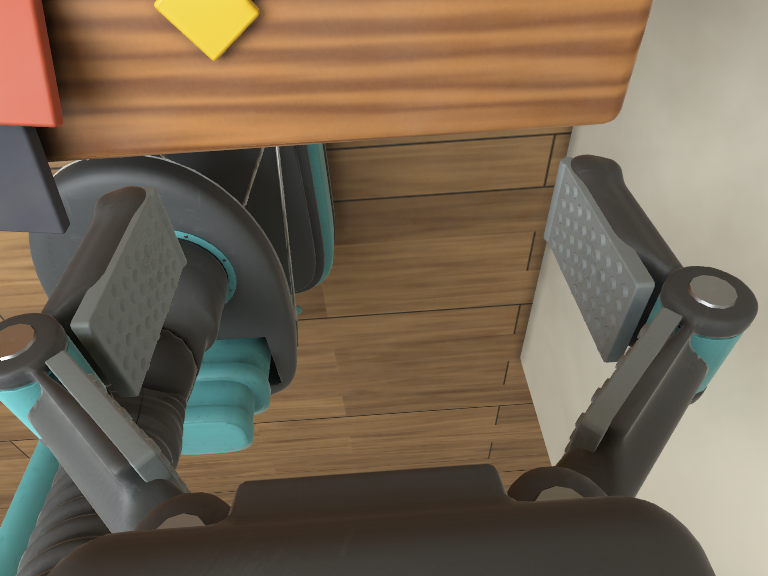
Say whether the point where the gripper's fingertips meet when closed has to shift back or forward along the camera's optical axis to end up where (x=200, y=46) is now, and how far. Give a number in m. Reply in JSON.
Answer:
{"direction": "forward", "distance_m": 0.121}

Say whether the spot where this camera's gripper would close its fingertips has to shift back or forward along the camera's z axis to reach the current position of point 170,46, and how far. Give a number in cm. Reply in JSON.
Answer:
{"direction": "forward", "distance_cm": 12.6}

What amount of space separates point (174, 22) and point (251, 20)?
36 millimetres

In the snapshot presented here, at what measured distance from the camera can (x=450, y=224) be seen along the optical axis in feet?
4.092

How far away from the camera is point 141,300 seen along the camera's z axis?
116mm

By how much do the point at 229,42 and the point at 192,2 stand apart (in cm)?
2.2

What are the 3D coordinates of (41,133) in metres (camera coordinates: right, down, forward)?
(-0.189, -0.085, 0.290)

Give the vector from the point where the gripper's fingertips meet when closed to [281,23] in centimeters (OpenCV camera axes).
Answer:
(-4.4, -10.9, 12.2)

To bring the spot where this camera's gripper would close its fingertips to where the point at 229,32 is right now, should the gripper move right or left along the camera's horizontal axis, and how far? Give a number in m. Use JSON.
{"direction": "left", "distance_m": 0.068}

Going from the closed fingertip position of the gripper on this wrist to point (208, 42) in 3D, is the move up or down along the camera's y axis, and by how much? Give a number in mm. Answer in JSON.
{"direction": "up", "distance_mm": 99}

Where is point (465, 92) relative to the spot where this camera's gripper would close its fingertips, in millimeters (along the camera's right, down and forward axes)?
(50, -86, 152)

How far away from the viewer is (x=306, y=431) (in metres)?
1.885

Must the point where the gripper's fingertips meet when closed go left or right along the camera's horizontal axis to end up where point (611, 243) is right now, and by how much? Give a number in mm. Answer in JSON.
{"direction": "right", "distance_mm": 51}

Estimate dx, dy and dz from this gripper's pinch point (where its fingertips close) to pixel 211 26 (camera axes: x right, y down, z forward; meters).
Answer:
(-0.076, -0.104, 0.115)

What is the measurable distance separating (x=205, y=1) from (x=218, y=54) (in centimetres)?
2.4

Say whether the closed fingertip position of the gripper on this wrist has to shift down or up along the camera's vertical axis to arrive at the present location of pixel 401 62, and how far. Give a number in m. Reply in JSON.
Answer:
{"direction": "up", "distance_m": 0.097}

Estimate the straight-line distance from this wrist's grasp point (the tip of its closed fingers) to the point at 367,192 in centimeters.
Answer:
105.3

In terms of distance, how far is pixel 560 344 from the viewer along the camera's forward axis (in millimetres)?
1254

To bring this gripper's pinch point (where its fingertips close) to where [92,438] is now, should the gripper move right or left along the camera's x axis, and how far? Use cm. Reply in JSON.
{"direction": "left", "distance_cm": 3.8}

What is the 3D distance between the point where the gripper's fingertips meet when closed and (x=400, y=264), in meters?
1.197
